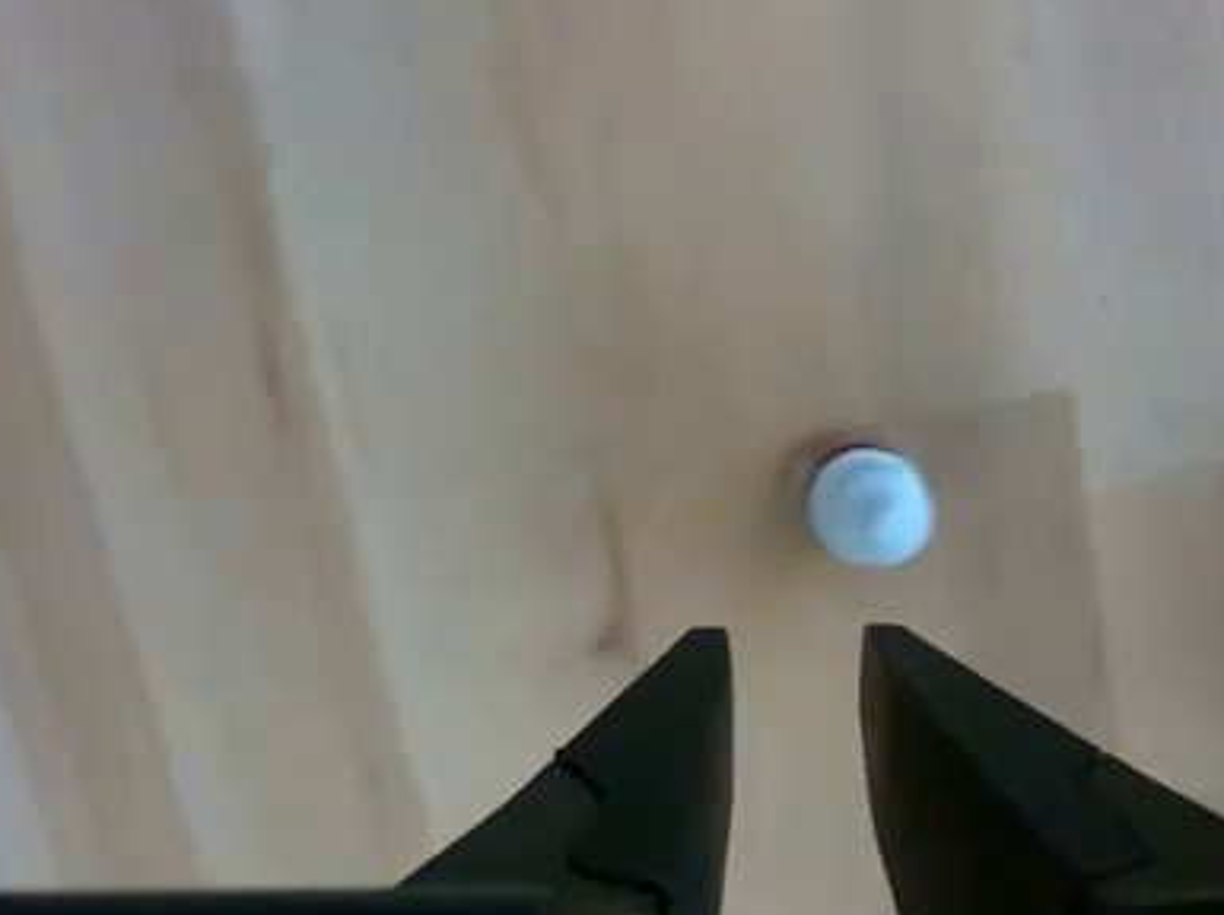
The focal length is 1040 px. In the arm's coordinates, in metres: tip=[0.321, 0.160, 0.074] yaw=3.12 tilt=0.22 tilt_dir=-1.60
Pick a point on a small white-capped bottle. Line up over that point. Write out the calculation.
Small white-capped bottle: pixel (869, 503)
Going straight down, the gripper lands at: (773, 546)
Gap right in the picture ≈ 0.013 m
Gap up in the picture ≈ 0.012 m
Picture right, in the arm's axes = (cos(yaw), sin(yaw)) = (cos(3.12), sin(3.12)) = (-1.000, 0.022)
Picture up, in the arm's axes = (-sin(yaw), cos(yaw)) = (-0.022, -1.000)
Move = gap right · picture right + gap up · picture up = 0.013 · (-1.000, 0.022) + 0.012 · (-0.022, -1.000) = (-0.013, -0.012) m
Target = tip + move = (0.321, 0.160) + (-0.013, -0.012) = (0.308, 0.148) m
Length of the move = √((-0.013)² + (-0.012)²) = 0.018 m
Lined up before moving (within 0.02 m)? 0.018 < 0.02, so yes
